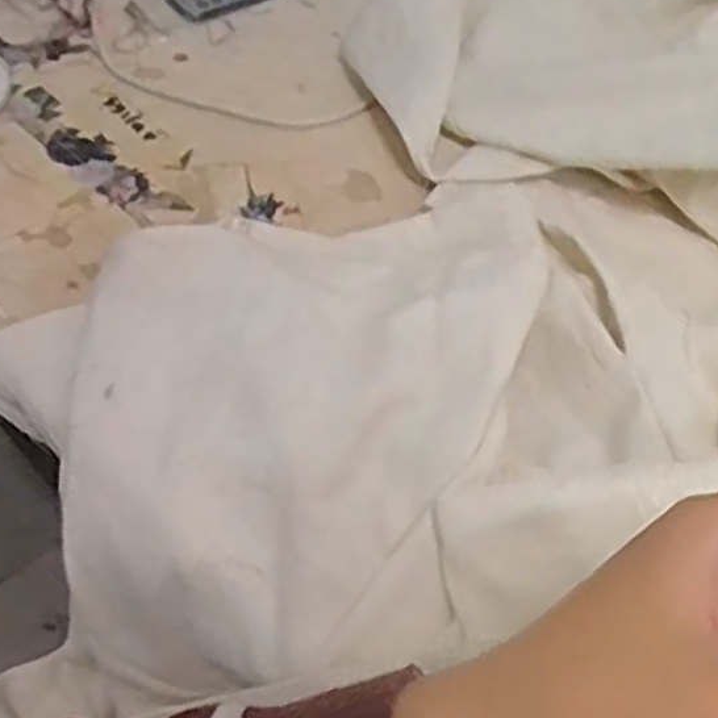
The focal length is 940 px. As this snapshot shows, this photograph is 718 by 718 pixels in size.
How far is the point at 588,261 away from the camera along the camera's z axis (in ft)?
1.512

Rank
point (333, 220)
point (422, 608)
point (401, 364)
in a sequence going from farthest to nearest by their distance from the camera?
point (333, 220), point (401, 364), point (422, 608)

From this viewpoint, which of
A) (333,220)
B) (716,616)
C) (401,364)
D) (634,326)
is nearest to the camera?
(716,616)

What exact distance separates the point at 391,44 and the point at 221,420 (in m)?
0.277

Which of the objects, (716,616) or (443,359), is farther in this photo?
(443,359)

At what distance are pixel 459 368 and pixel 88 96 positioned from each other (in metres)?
0.306

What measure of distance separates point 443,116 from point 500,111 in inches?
1.28

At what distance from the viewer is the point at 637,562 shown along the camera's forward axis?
0.233 m

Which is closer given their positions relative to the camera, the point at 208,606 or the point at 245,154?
the point at 208,606

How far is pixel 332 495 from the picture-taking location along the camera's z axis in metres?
0.359

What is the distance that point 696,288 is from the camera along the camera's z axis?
1.530 ft

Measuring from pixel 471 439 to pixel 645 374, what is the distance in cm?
9.9

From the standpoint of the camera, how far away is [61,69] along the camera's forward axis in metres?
0.579

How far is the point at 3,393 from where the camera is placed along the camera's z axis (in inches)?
17.52

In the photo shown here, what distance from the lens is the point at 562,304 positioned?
0.441m

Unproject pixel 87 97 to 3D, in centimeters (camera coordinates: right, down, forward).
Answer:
(-15.8, -15.2, 56.2)

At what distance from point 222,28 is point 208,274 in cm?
26.2

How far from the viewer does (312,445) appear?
371mm

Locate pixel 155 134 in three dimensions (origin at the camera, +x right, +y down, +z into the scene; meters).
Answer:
(-0.115, -0.127, 0.545)

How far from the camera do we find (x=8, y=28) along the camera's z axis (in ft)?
1.953

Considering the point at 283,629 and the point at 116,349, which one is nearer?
the point at 283,629

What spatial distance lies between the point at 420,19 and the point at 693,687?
437 millimetres

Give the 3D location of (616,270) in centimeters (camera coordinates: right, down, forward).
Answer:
(12.5, -4.3, 45.7)
